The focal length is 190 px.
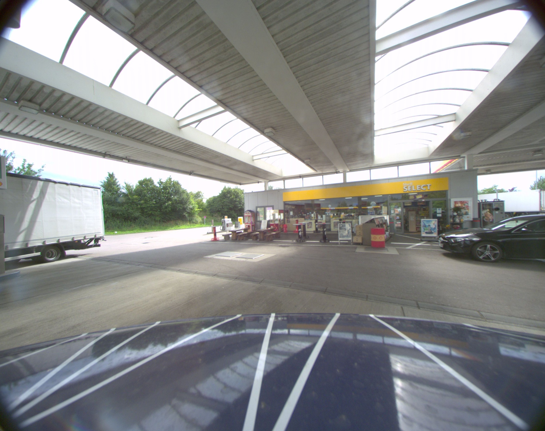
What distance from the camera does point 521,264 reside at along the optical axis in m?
6.02

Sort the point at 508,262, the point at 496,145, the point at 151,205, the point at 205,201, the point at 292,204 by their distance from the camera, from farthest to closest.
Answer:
1. the point at 205,201
2. the point at 151,205
3. the point at 292,204
4. the point at 496,145
5. the point at 508,262

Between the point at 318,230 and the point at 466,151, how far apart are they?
10124 mm

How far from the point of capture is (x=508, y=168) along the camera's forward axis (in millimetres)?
16176

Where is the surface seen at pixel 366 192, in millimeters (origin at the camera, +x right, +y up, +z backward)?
(6875, 1849, -14190)

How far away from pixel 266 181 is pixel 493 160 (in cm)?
1648

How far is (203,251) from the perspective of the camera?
421 inches

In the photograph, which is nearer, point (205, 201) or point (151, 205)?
point (151, 205)

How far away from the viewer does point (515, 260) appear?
568 cm

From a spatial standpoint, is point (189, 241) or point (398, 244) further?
point (189, 241)

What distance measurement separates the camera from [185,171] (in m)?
13.6

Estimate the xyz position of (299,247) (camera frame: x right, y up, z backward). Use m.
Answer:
(1.48, -1.66, -10.79)

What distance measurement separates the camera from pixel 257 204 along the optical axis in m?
18.7

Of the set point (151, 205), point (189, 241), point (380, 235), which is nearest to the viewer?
point (380, 235)

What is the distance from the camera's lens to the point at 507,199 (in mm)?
27991

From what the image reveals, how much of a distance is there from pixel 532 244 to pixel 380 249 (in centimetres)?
410

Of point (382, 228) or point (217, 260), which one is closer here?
point (217, 260)

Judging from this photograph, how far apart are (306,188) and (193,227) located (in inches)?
882

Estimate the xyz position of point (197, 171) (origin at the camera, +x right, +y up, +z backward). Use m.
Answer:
(-5.48, 3.29, -13.75)

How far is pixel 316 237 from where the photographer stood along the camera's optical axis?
14.0 meters

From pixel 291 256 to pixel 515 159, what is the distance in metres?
17.5

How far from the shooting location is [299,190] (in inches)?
657

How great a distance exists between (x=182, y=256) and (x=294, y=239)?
24.5 feet
